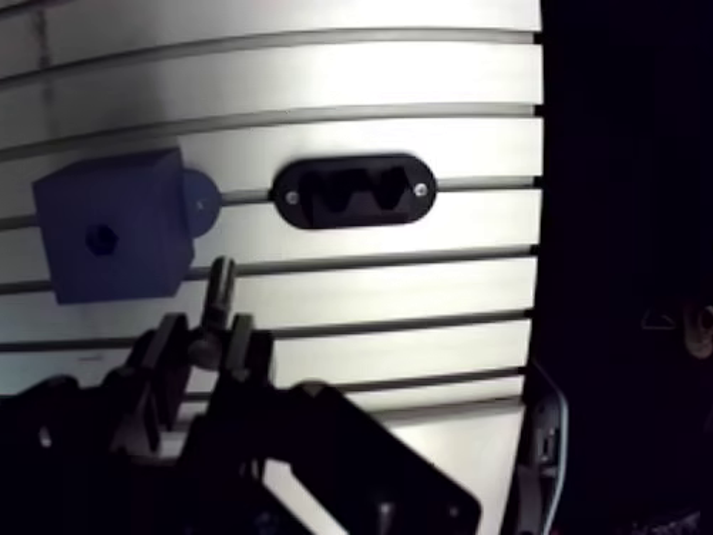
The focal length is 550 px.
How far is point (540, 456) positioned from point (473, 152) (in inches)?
9.94

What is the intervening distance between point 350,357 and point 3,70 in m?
0.316

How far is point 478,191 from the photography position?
0.355 metres

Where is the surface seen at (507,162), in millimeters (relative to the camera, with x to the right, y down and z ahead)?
(101, -70, 350)

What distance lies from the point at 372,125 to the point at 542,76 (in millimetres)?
122

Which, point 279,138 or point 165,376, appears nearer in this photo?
point 165,376

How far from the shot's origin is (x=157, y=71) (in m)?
0.306

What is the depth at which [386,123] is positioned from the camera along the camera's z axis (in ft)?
1.096

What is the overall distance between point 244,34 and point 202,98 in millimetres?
47

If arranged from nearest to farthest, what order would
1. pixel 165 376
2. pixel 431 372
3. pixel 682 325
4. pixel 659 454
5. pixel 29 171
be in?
1. pixel 165 376
2. pixel 29 171
3. pixel 431 372
4. pixel 682 325
5. pixel 659 454

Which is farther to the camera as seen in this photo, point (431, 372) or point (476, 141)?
point (431, 372)

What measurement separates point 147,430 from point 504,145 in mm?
292

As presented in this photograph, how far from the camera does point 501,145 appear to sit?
34.7 cm

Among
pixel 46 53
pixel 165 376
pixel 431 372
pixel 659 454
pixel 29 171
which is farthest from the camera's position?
pixel 659 454

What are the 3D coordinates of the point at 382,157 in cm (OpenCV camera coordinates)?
(1.6, -6.9, 33.6)

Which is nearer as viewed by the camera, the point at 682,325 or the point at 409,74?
the point at 409,74

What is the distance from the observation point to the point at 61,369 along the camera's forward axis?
1.195 ft

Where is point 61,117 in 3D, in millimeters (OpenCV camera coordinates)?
(-188, -99, 305)

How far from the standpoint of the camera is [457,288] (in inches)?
14.85

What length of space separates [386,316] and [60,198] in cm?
22.5

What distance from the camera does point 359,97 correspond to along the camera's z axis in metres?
0.326

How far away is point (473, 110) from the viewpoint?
1.124ft

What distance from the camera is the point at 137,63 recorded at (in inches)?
11.93
